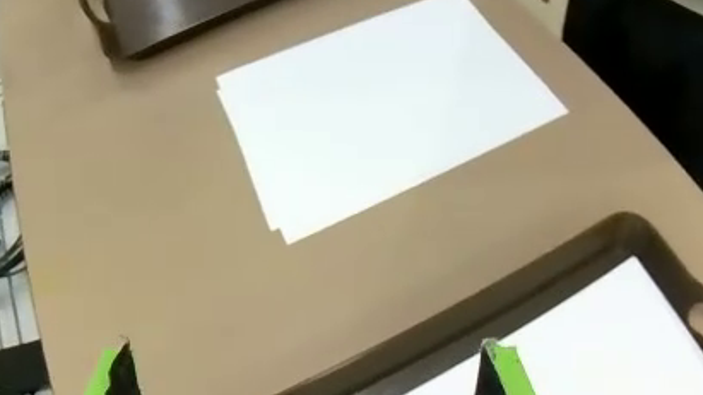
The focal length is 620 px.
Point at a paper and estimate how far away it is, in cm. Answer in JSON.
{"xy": [349, 117], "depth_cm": 60.2}
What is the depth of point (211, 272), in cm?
53.3
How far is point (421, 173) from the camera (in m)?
0.55
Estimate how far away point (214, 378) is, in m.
0.48
